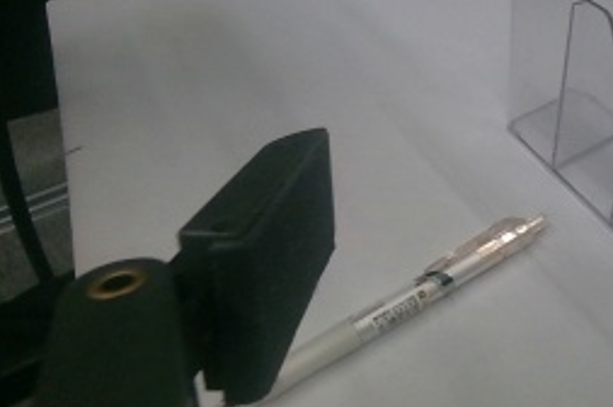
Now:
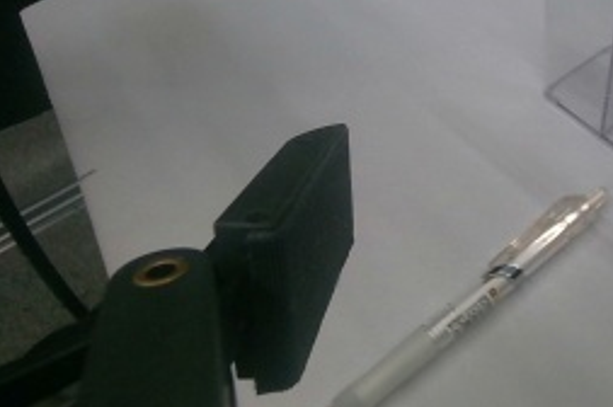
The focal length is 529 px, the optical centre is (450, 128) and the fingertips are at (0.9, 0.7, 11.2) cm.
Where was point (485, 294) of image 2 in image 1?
[414, 295]
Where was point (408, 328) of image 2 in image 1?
[335, 318]
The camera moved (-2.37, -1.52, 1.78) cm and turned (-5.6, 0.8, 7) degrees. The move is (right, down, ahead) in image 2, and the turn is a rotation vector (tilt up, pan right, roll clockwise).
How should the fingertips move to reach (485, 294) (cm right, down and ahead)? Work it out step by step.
Same point in image 1: (414, 295)
Lens distortion: small
Corrected for the turn = (414, 295) rotated by (5.6, -0.8, -7) degrees = (425, 243)
Disparity in x = 425 - 485 = -60 px
Pixels from centre = 425 - 450 = -25 px
Depth = (focal length · move right - pixels from centre · move ahead) / disparity = (529 · (-2.37) - (-25) · 1.78) / (-60) = (-1253.73 - (-44.5)) / (-60) = -1209.23 / (-60) = 20.2 cm
Right of the camera = (x - centre x) · depth / focal length = (485 - 450) · 20.2 / 529 = 1.3 cm
Down from the camera = (y - centre y) · depth / focal length = (294 - 128) · 20.2 / 529 = 6.3 cm
Offset = (right, down, depth) - fingertips = (1.3, 6.3, 20.2) - (0.9, 0.7, 11.2) = (0.4, 5.6, 9.0) cm
Between the fingers? no
